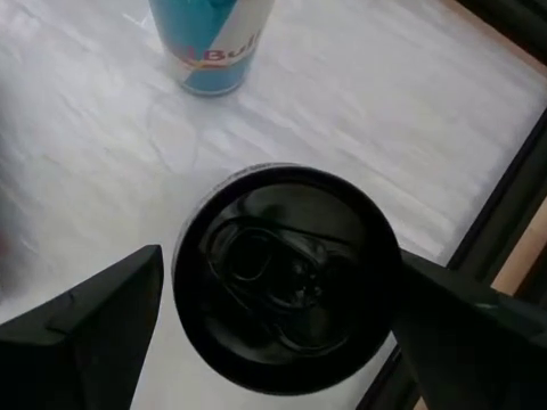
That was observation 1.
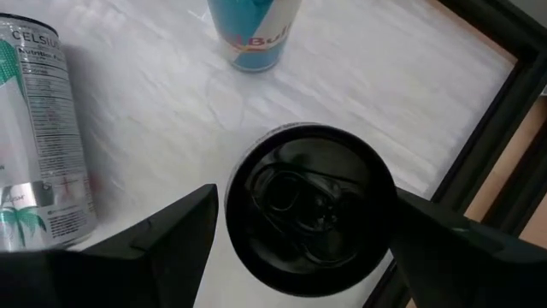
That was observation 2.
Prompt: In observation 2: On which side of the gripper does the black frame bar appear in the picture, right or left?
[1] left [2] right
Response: 2

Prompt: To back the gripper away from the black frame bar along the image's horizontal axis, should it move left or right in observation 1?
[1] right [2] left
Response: 2

